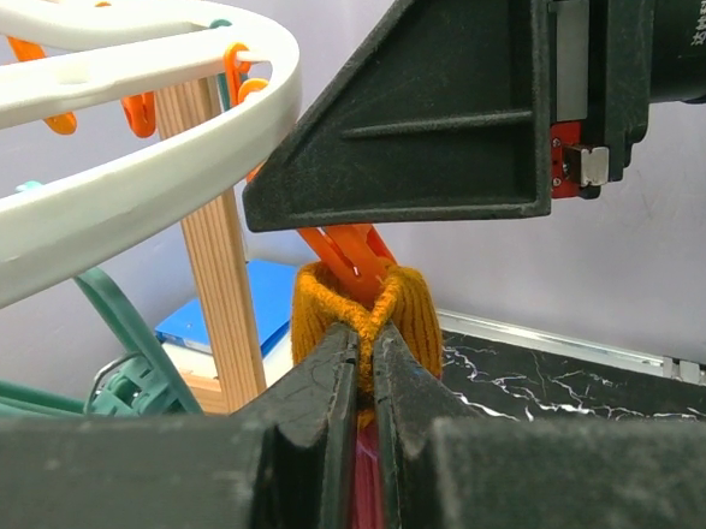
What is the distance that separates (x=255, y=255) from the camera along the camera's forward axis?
905 mm

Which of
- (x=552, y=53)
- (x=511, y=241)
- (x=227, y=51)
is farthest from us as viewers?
(x=511, y=241)

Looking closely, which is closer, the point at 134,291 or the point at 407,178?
the point at 407,178

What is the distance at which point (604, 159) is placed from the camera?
0.120 m

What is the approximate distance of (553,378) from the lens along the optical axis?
0.614 m

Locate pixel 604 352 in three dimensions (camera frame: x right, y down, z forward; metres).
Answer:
(0.320, 0.112, 0.645)

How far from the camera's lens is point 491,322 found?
0.714 m

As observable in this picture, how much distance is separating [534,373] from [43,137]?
2.037ft

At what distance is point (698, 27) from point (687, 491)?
0.430 feet

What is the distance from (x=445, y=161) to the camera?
13.4cm

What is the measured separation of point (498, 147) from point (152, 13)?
0.188 meters

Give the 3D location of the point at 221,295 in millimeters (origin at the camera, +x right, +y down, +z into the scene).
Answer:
(-114, 27, 459)

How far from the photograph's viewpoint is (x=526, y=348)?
2.162ft

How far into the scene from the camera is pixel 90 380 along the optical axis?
665mm

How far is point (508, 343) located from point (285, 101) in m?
0.588

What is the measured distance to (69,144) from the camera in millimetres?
598

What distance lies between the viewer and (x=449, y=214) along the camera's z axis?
13.2 centimetres

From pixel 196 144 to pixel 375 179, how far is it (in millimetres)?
47

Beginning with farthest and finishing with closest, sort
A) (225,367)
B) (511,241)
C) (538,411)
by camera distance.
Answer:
1. (511,241)
2. (538,411)
3. (225,367)

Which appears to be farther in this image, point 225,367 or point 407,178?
point 225,367

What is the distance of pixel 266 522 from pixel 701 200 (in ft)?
2.066

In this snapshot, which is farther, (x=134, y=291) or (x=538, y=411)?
(x=134, y=291)

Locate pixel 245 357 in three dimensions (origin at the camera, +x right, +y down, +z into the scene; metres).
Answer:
(-0.101, 0.089, 0.502)
